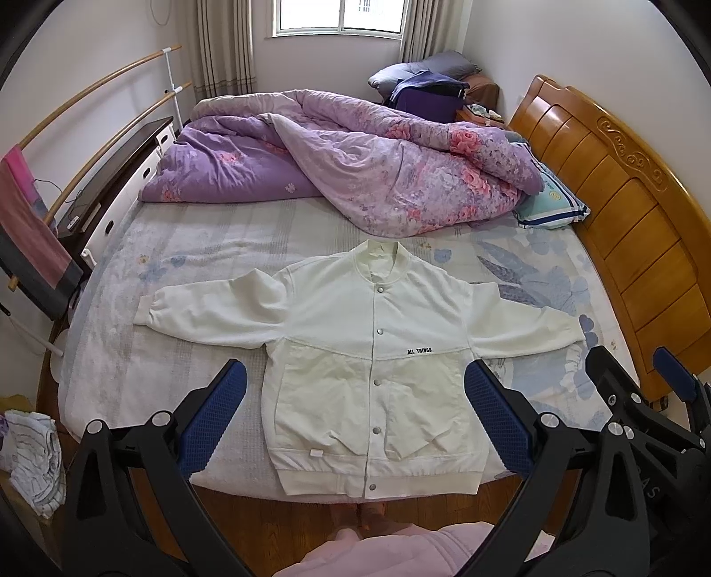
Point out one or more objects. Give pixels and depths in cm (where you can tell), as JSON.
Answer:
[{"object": "dark TV stand", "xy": [111, 177]}, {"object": "teal pillow", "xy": [551, 199], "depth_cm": 95.4}, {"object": "wooden headboard", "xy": [622, 186]}, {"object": "white snap-button jacket", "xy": [365, 337], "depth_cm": 65.1}, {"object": "crumpled purple floral quilt", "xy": [356, 168], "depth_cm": 86.3}]

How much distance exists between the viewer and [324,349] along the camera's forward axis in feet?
2.037

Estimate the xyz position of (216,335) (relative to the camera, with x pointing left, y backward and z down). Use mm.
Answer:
(350, -614, 123)

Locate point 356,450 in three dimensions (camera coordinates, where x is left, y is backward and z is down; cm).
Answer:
(-0.2, -49.3, 34.0)

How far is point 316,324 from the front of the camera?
0.659 metres

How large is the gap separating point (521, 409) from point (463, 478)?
1.946ft

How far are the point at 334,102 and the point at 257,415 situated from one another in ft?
4.330

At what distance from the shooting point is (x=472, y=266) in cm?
82.0

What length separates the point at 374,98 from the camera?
261.4 cm

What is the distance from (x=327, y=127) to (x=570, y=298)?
130.4 cm

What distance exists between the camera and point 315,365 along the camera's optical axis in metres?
0.600

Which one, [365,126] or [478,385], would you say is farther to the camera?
[365,126]

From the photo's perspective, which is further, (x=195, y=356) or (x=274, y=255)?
(x=274, y=255)

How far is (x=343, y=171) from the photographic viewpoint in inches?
33.84

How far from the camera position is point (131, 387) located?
19.79 inches

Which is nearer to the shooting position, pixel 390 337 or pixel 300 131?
pixel 390 337

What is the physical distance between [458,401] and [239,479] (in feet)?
1.762

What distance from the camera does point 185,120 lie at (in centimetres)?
209.5
